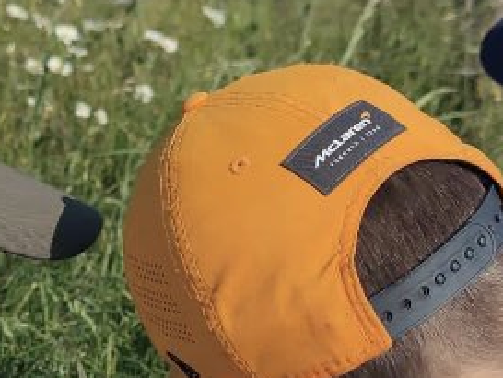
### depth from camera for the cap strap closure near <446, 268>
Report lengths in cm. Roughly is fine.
Approximately 102 cm

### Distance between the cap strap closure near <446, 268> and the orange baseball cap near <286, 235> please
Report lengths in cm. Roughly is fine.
Approximately 8 cm

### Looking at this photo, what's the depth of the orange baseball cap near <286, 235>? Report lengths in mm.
Approximately 992 mm

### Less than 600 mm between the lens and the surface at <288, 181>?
No

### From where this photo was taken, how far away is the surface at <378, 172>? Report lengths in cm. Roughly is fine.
Approximately 102 cm

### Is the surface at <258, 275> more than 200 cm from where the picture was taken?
No

